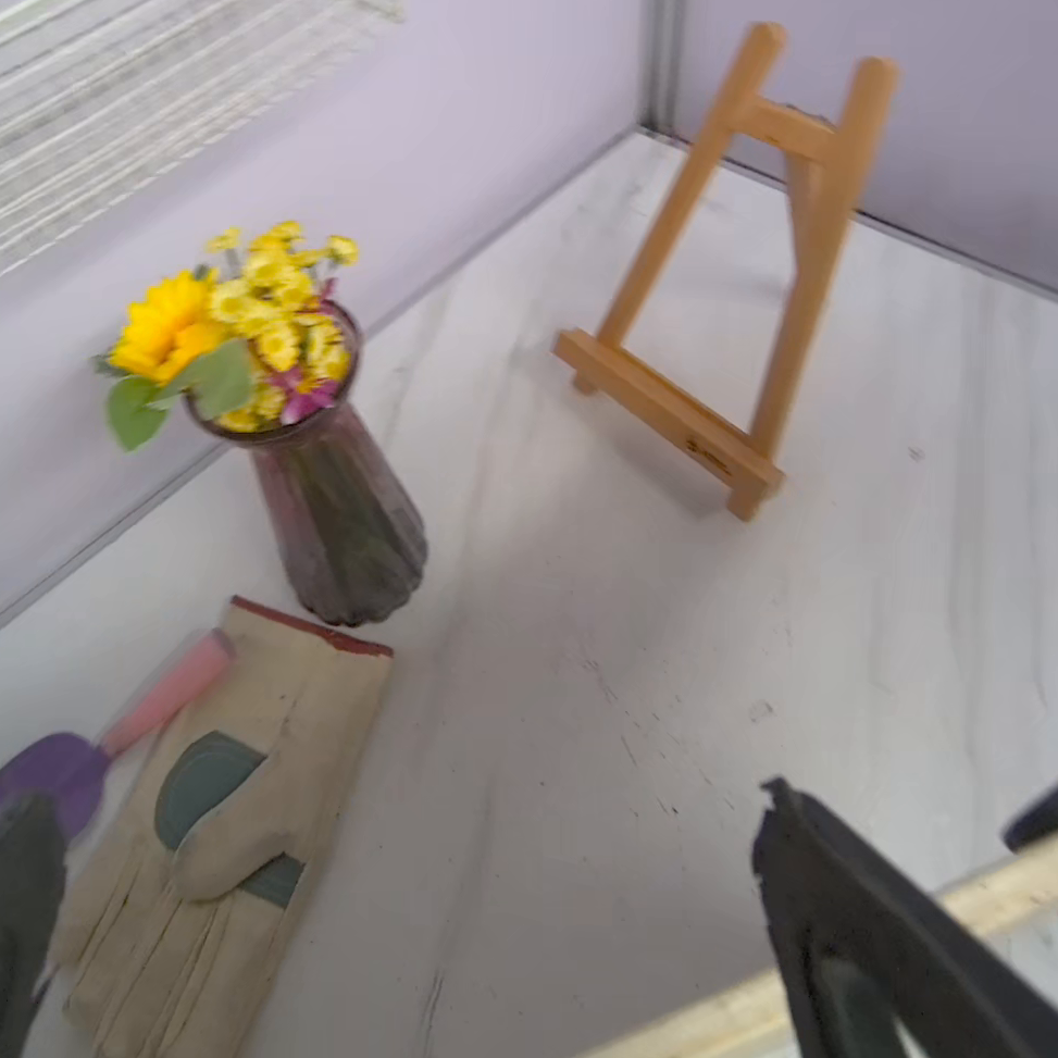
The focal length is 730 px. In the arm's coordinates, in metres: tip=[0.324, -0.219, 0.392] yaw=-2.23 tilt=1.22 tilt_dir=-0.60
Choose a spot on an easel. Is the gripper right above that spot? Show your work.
Easel: pixel (825, 150)
Spot straight below the gripper: (548, 1056)
Error right in the image ≈ 0.211 m
Error up in the image ≈ 0.365 m
Image right, in the arm's axes = (cos(yaw), sin(yaw)) = (cos(-2.23), sin(-2.23)) = (-0.612, -0.790)
Image up, in the arm's axes = (-sin(yaw), cos(yaw)) = (0.790, -0.612)
Move = error right × image right + error up × image up = 0.211 × (-0.612, -0.790) + 0.365 × (0.790, -0.612) = (0.159, -0.390) m
Target = tip + move = (0.324, -0.219) + (0.159, -0.390) = (0.483, -0.609) m
Distance to move = √(0.159² + (-0.390)²) = 0.421 m
Lined up (within 0.02 m)? 0.421 ≥ 0.02, so no
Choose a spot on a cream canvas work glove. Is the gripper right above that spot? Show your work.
Cream canvas work glove: pixel (181, 907)
Spot straight below the gripper: (548, 1056)
Error right in the image ≈ -0.203 m
Error up in the image ≈ 0.065 m
Image right, in the arm's axes = (cos(yaw), sin(yaw)) = (cos(-2.23), sin(-2.23)) = (-0.612, -0.790)
Image up, in the arm's axes = (-sin(yaw), cos(yaw)) = (0.790, -0.612)
Move = error right × image right + error up × image up = -0.203 × (-0.612, -0.790) + 0.065 × (0.790, -0.612) = (0.176, 0.121) m
Target = tip + move = (0.324, -0.219) + (0.176, 0.121) = (0.500, -0.098) m
Distance to move = √(0.176² + 0.121²) = 0.214 m
Lined up (within 0.02 m)? 0.214 ≥ 0.02, so no
